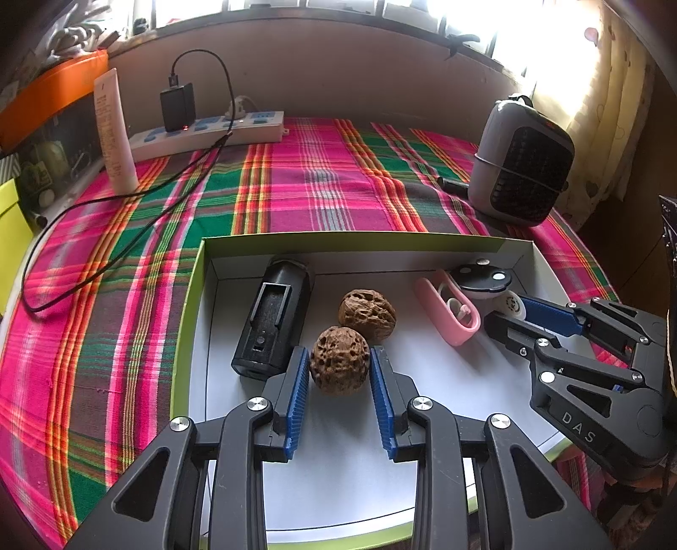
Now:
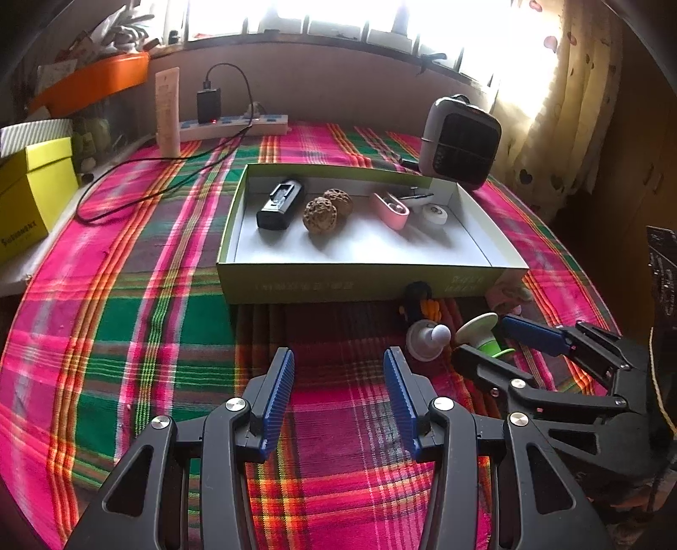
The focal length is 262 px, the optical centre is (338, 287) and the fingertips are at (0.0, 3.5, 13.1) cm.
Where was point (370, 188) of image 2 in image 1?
[415, 261]
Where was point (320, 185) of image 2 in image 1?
[336, 264]
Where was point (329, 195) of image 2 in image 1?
[355, 313]
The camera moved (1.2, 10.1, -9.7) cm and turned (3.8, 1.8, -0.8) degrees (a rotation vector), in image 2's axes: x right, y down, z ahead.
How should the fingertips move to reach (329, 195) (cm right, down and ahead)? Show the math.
Same point in image 1: (355, 313)
Lens distortion: small
Without the rotation = (355, 313) rotated by (-3.8, -1.8, 0.8) degrees = (346, 331)
Disparity in y = 331 - 195 = 136 px
Pixels from centre = 331 - 287 = 44 px
Depth = (focal length · move down - pixels from centre · move ahead) / disparity = (262 · 10.1 - 44 · (-9.7)) / 136 = (2646.2 - (-426.8)) / 136 = 3073 / 136 = 22.6 cm
Right of the camera ≈ -0.8 cm
Down from the camera ≈ -8.3 cm
Offset = (right, down, depth) - fingertips = (-0.8, -8.3, 22.6) - (0.0, 3.5, 13.1) = (-0.8, -11.8, 9.5) cm
If I closed now, would that point be between the fingertips? no
